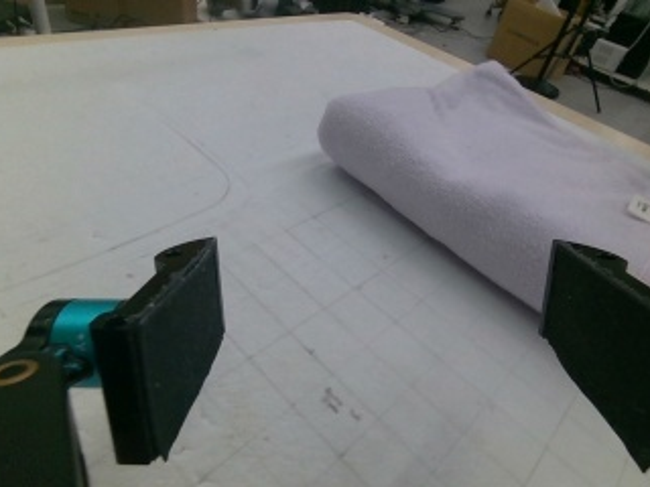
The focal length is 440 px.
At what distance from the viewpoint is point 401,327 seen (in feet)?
0.606

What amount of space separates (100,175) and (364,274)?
0.466 feet

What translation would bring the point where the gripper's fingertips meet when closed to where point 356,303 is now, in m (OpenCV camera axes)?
(0.000, 0.020, 0.079)

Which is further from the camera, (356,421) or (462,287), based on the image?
(462,287)

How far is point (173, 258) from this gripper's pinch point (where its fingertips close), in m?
0.050

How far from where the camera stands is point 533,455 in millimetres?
152

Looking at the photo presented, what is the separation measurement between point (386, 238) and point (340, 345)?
76 millimetres

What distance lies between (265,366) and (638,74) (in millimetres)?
3527

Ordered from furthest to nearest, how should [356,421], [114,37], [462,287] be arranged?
[114,37], [462,287], [356,421]

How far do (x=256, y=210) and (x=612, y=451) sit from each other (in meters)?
0.183

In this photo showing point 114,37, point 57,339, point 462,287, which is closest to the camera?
point 57,339

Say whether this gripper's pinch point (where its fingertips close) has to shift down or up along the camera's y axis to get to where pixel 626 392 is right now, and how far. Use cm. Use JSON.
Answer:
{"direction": "down", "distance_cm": 1.9}

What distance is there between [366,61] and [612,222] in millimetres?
302

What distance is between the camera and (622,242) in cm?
20.0

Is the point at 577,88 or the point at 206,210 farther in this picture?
the point at 577,88

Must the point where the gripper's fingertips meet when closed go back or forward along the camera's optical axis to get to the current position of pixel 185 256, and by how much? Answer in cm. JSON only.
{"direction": "back", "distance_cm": 2.5}

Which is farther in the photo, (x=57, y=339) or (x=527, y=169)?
(x=527, y=169)

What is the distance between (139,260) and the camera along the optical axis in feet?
0.613

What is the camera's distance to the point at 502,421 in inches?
6.28

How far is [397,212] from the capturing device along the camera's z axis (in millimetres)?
249

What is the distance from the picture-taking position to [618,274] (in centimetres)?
7.8

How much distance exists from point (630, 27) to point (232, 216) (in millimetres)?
3465

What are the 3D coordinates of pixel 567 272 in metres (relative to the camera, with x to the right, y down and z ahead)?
(0.051, 0.006, 0.090)

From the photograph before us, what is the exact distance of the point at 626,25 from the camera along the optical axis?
272.2cm

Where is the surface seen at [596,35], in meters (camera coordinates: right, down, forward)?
(1.748, -1.343, 2.757)

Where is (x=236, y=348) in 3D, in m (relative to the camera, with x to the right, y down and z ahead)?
(-0.032, 0.039, 0.163)

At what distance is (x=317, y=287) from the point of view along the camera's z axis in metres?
0.194
